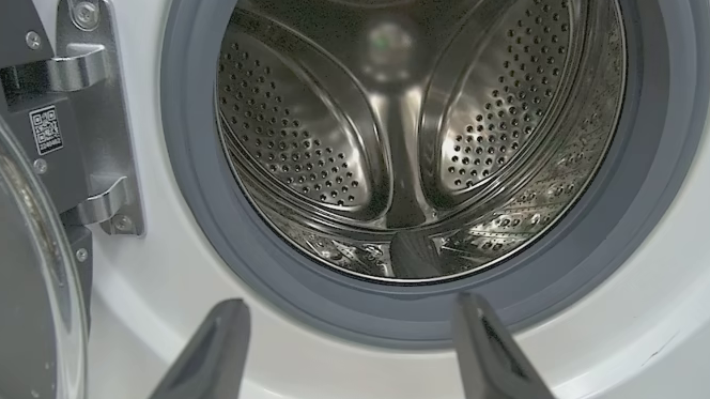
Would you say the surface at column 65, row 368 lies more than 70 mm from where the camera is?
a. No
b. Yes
b.
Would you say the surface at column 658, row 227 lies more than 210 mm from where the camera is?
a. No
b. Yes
b.
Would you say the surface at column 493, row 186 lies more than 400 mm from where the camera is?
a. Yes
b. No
a.
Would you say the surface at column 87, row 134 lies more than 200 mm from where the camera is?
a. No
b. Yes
b.
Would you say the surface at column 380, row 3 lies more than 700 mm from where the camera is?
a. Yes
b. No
b.
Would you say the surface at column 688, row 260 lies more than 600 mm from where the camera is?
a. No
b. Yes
a.
